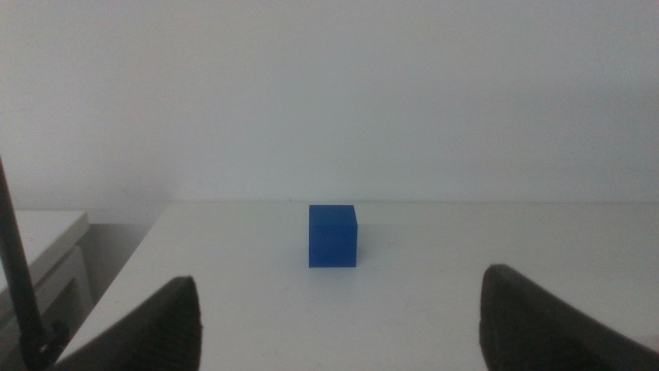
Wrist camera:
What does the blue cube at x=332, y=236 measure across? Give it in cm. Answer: 4.9
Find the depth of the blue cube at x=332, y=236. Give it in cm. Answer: 47.7
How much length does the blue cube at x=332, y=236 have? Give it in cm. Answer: 6.9
